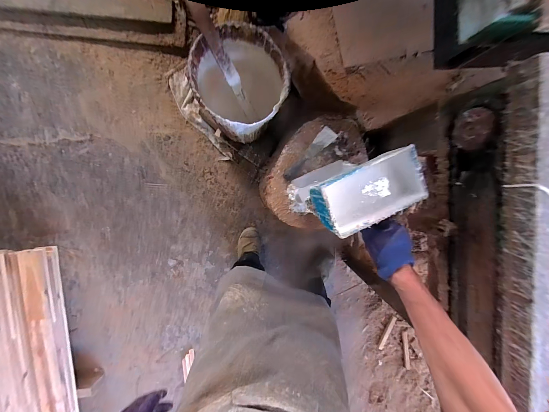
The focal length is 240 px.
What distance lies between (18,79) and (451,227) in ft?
5.638

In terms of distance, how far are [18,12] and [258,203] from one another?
4.362ft

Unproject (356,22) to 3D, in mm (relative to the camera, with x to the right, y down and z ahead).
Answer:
(401, -895, 1170)

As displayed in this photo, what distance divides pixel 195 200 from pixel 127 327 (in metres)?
0.701

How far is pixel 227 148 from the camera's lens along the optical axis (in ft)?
3.646

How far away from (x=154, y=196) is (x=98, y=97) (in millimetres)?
504

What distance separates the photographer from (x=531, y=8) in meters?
0.345

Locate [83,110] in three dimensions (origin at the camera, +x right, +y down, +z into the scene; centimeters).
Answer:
(-86.4, -43.2, 108.3)

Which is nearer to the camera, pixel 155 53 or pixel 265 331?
pixel 265 331

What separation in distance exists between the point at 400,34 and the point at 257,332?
148.1cm

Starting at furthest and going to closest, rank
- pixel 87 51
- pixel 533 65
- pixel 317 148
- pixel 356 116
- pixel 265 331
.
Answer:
pixel 87 51, pixel 356 116, pixel 317 148, pixel 265 331, pixel 533 65

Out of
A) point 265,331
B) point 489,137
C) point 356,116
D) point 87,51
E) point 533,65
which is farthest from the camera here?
point 87,51

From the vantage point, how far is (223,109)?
96.2 centimetres

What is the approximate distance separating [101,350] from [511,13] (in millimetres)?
1753

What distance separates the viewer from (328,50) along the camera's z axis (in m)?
1.149

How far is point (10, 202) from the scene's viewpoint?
106.6 centimetres

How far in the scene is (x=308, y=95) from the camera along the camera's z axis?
1011mm

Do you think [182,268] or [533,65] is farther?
[182,268]

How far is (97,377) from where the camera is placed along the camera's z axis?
3.898ft

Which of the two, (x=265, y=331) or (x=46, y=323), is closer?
(x=265, y=331)

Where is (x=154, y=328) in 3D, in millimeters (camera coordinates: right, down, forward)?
(-591, 602, 1177)

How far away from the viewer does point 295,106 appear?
103.5 centimetres

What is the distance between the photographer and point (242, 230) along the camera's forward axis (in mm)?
1157
